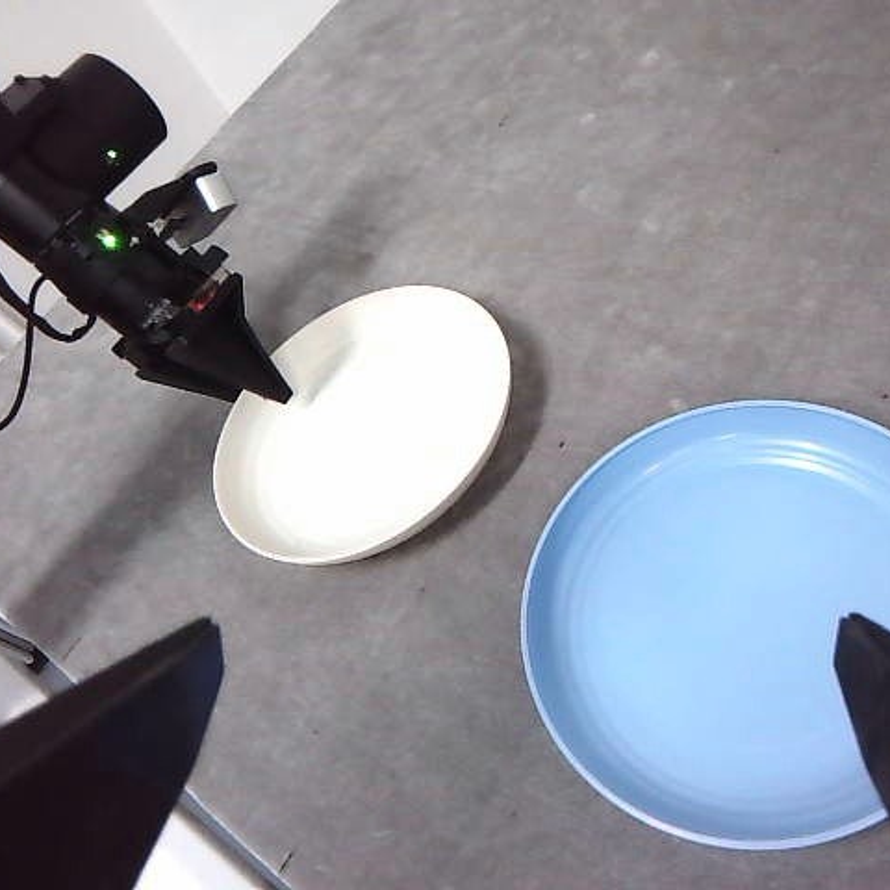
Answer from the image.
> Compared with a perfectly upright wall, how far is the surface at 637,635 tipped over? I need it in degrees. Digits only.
86
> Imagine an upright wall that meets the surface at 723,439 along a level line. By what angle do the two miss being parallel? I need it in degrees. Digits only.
56
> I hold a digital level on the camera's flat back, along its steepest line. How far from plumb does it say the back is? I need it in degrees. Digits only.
47
